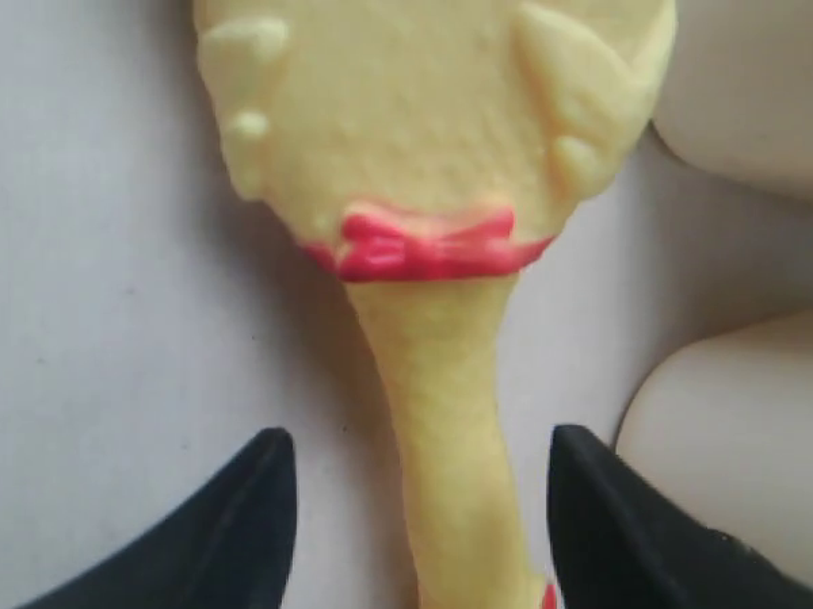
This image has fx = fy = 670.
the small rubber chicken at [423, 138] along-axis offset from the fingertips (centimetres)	0.8
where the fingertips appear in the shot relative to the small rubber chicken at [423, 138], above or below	below
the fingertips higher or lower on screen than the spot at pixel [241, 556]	higher
